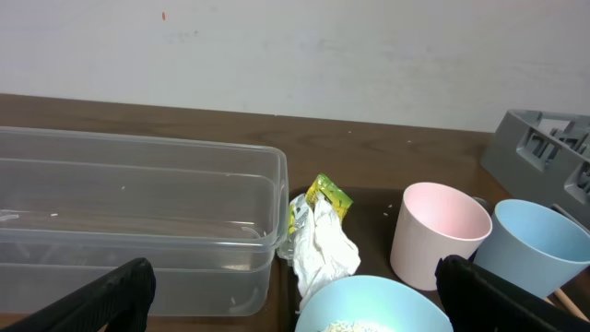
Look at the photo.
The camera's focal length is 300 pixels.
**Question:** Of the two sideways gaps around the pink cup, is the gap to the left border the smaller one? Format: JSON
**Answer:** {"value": "no"}

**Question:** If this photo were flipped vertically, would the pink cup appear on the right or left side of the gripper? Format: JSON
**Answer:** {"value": "right"}

